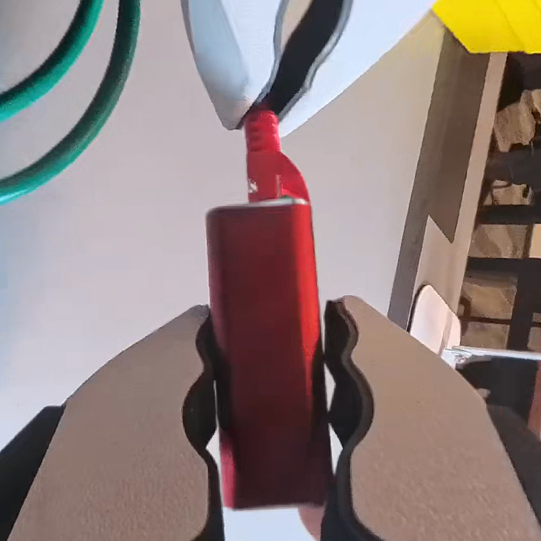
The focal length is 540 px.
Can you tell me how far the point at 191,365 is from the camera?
10.2 centimetres

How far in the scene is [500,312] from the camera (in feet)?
10.37

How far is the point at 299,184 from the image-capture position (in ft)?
0.44

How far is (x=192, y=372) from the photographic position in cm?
10.0

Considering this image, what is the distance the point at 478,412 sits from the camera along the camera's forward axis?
0.292ft

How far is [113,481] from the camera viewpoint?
7.6cm

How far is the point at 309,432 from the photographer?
10.6 centimetres

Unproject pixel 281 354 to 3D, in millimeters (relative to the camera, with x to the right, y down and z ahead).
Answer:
(3, 19, 110)

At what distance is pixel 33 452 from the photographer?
8.2cm

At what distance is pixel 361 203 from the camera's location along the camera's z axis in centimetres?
38.3

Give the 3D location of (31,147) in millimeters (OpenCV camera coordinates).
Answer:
(-76, -36, 182)
